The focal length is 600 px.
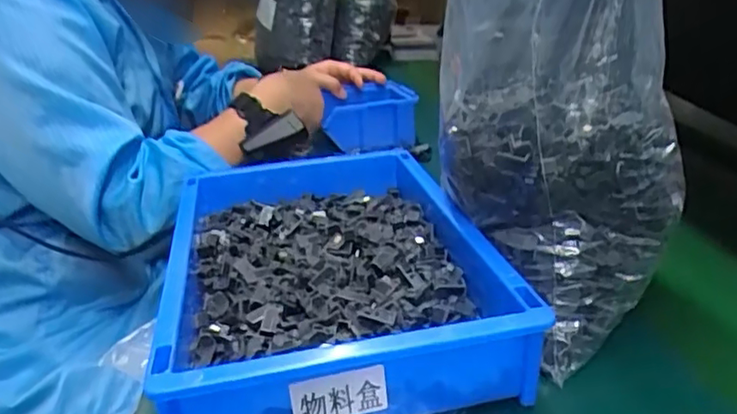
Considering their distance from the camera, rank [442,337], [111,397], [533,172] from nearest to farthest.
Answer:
[442,337] → [533,172] → [111,397]

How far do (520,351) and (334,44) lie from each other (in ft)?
3.735

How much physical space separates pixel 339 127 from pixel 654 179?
50.3cm

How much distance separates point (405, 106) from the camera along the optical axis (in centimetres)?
79.7

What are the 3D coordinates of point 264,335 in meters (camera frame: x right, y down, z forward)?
(-0.063, 0.078, 0.365)

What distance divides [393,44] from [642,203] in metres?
1.347

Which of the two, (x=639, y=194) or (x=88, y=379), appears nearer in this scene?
(x=639, y=194)

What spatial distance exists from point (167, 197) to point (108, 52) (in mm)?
189

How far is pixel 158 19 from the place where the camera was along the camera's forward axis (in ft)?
3.068

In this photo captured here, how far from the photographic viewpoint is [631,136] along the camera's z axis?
0.367m

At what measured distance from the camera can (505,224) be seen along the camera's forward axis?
1.329 ft

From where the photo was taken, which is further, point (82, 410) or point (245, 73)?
point (245, 73)

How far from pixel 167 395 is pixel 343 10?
1289 mm

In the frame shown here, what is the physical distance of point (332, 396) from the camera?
315 millimetres

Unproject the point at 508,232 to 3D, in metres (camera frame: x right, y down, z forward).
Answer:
(0.094, 0.017, 0.406)

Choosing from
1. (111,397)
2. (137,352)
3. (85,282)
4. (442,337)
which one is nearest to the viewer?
(442,337)

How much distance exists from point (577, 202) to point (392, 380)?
161mm

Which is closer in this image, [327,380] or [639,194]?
[327,380]

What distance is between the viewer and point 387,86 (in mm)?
855

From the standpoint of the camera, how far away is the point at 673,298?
486mm

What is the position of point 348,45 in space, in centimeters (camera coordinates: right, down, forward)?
(-4.5, -35.7, 132.4)

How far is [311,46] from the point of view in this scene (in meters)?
1.297

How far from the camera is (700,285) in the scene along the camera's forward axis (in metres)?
0.560
